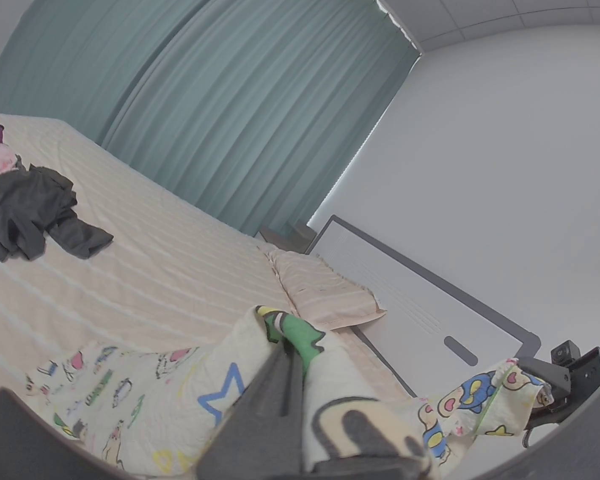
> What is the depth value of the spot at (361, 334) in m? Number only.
1.01
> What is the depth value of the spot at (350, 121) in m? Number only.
1.74
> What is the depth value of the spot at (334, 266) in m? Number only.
1.40
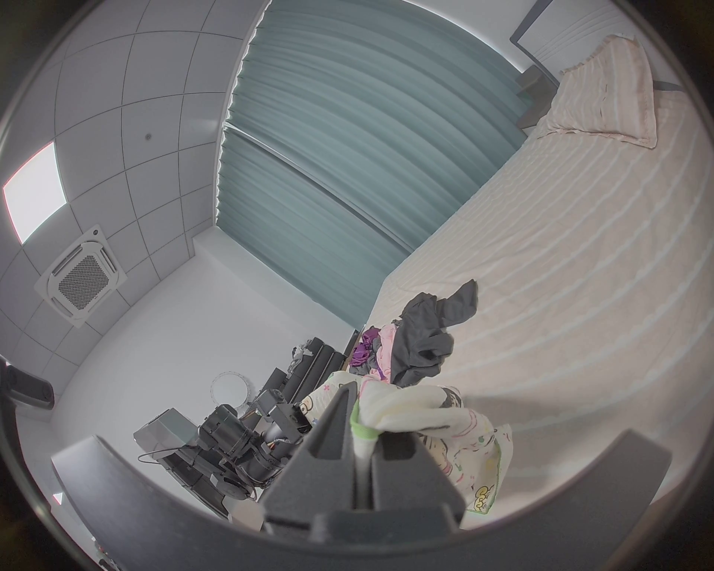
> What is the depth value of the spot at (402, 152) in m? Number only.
1.30
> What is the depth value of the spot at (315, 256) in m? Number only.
2.33
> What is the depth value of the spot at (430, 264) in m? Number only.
1.03
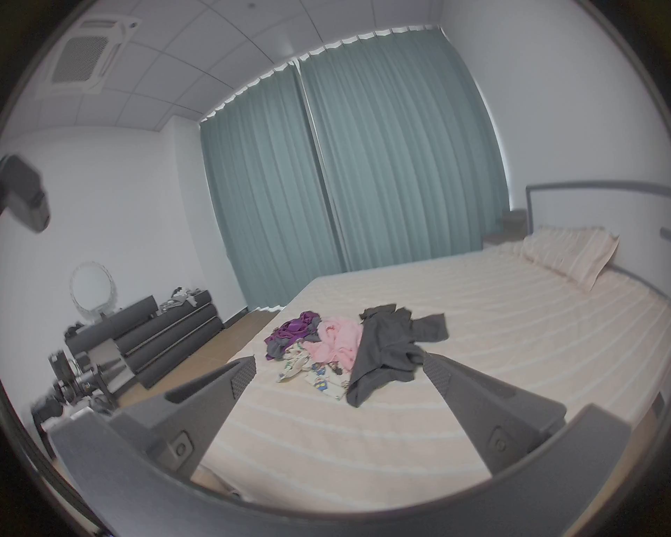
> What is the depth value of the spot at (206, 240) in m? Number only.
1.96
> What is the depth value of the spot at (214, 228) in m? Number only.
2.08
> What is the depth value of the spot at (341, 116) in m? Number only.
1.43
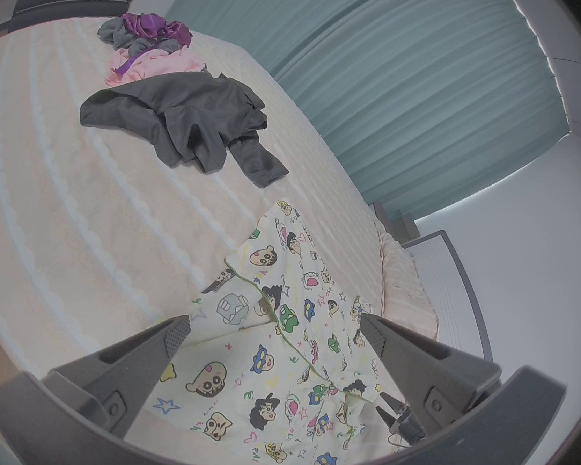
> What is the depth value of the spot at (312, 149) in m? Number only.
0.83
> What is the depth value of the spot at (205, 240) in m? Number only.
0.25
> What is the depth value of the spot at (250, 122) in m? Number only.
0.38
